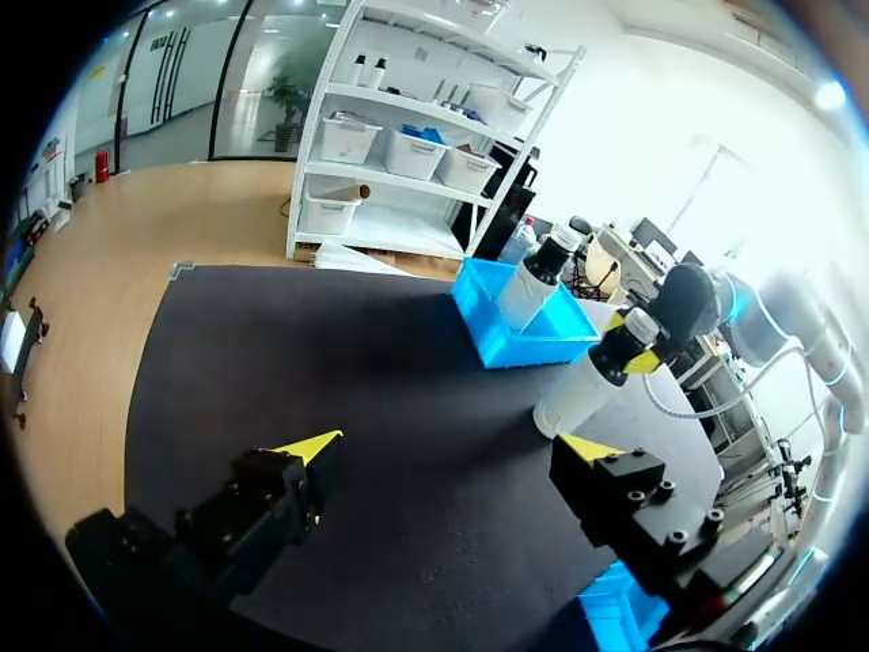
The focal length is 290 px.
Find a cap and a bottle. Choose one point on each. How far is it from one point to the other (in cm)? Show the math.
Cap: at (641, 325), depth ≈ 25.1 cm
Bottle: at (532, 284), depth ≈ 36.8 cm
Gap across the image ≈ 10.6 cm
Depth gap = 36.8 − 25.1 = 11.7 cm
Total distance = √(gap across the image² + depth gap²) = √(10.6² + 11.7²) = 15.8 cm
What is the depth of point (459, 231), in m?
1.954
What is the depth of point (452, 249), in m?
1.787
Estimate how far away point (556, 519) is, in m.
0.274
